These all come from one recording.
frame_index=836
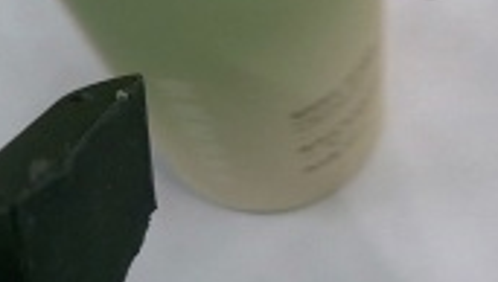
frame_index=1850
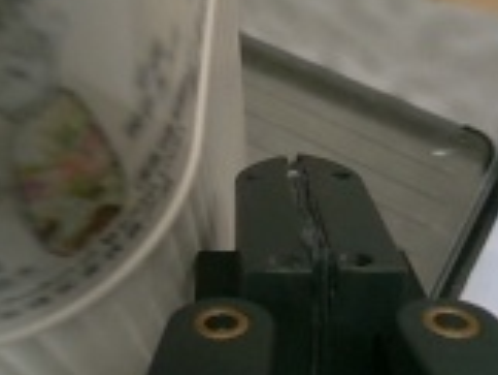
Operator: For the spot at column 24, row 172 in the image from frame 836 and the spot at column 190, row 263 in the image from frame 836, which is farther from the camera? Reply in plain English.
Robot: The more distant is the spot at column 190, row 263 in the image from frame 836.
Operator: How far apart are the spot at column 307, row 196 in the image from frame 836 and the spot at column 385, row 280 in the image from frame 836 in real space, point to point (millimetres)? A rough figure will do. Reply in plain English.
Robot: Looks like 35 millimetres.
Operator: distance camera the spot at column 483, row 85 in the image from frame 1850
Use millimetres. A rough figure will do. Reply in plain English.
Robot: The camera is 200 millimetres from the spot at column 483, row 85 in the image from frame 1850.
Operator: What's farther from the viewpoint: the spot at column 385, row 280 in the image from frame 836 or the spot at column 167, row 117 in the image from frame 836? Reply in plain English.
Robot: Looks like the spot at column 385, row 280 in the image from frame 836.
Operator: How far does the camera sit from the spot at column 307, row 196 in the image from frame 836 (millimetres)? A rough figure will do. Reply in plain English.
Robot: It's 200 millimetres away.
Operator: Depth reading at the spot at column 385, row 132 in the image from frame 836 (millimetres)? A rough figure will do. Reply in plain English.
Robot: Maybe 213 millimetres.
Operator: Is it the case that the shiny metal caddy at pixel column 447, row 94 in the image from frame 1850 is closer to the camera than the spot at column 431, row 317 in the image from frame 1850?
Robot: no
